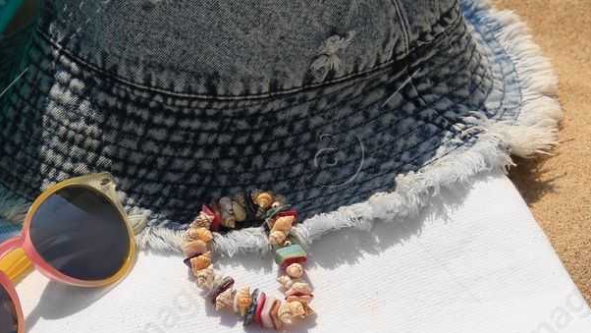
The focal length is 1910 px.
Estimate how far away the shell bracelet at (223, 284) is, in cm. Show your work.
Edges: (251, 189), (250, 324)
Actual size ≈ 6.8 cm
Apparent size = √((251 - 250)² + (324 - 189)²) = 135 px
Distance from the camera = focal length × actual size / apparent size = 1910 × 6.8 / 135 = 96.2 cm
